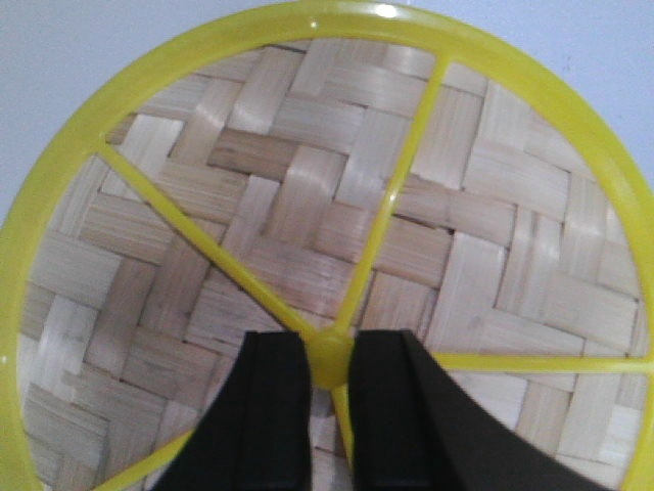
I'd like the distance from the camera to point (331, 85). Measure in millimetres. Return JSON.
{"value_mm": 163}
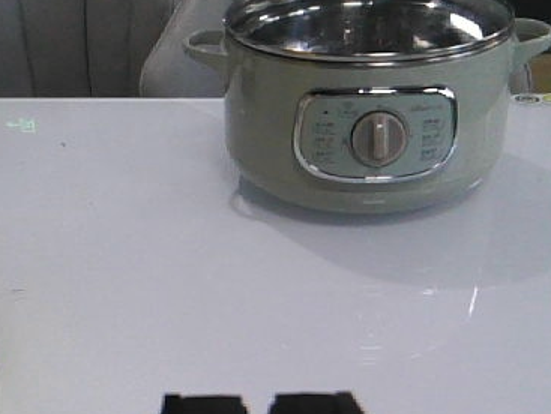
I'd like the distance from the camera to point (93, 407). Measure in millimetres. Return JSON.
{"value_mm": 433}
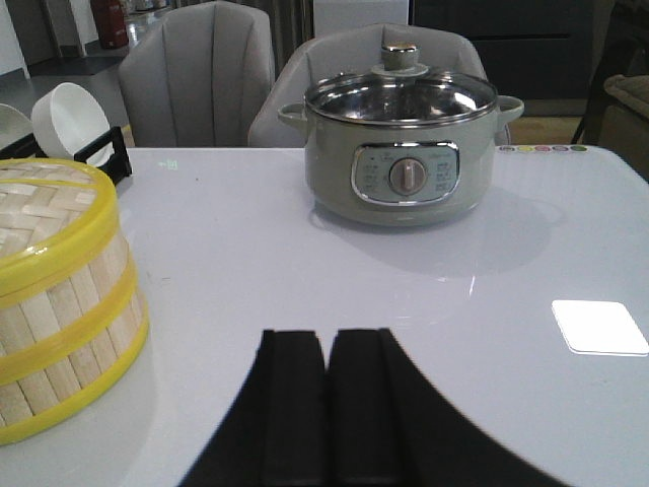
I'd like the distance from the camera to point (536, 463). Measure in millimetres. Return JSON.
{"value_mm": 342}
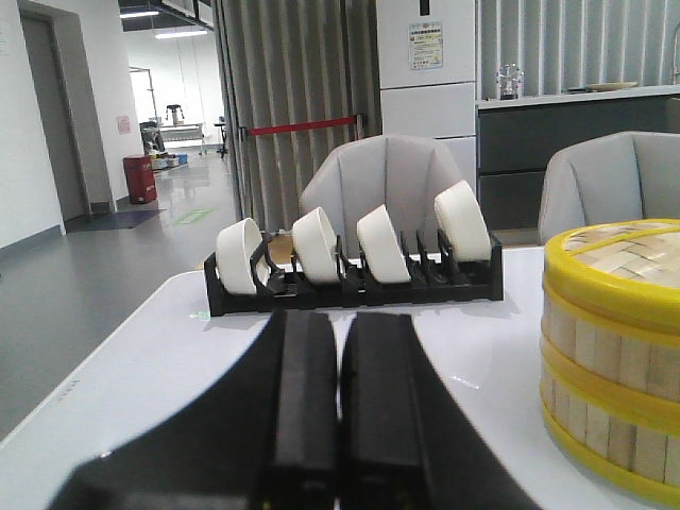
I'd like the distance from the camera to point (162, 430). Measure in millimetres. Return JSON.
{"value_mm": 73}
